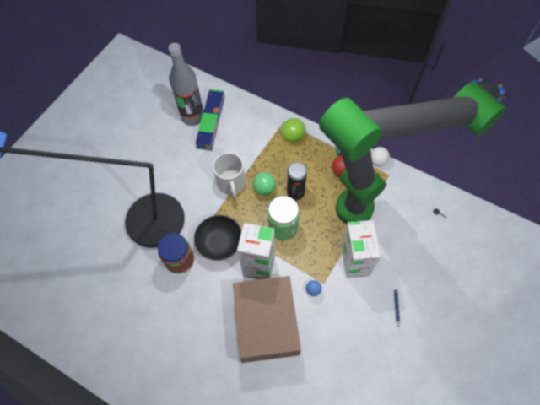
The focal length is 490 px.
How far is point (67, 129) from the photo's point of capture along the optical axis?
1524 mm

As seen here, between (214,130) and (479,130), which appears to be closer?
(479,130)

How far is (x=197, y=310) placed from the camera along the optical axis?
49.89 inches

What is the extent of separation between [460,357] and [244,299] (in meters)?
0.554

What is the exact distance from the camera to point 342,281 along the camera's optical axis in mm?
1295

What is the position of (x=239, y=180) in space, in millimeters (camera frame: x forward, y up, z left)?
(1360, 60, 86)

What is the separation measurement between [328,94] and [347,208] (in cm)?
121.3

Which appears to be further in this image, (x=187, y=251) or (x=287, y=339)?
(x=187, y=251)

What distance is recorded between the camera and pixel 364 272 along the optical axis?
1267 millimetres

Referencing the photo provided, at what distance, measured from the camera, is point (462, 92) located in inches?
40.80

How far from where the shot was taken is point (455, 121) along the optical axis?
1001mm

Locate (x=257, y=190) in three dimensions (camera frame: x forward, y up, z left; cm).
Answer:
(136.8, 3.4, 3.4)

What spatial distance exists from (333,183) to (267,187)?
0.203m

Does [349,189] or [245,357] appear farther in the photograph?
[349,189]

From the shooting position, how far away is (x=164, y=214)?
1.370m

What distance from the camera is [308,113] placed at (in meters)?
2.371

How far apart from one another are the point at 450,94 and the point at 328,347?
1664mm
